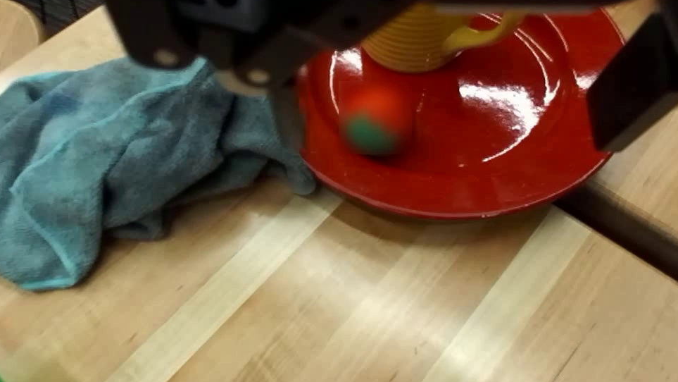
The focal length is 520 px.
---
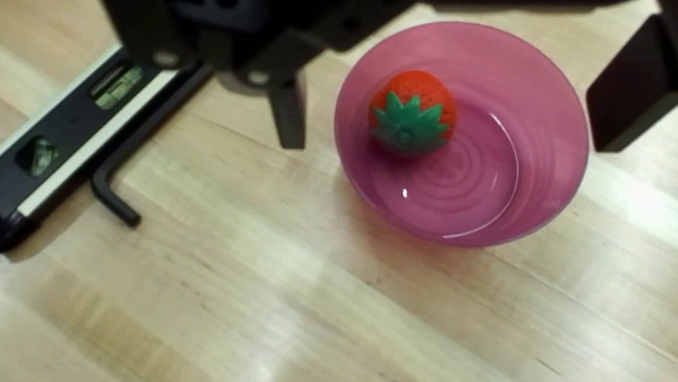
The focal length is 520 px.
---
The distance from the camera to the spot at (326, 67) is 31.3 centimetres.
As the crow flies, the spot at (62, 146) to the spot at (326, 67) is 15.5 centimetres.
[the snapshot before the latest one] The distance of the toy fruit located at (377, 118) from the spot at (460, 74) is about 8.8 centimetres.
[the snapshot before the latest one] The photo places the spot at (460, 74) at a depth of 36.5 centimetres.
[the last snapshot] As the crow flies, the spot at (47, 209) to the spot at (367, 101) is 18.2 centimetres.
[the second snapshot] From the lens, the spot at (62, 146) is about 28.5 centimetres away.
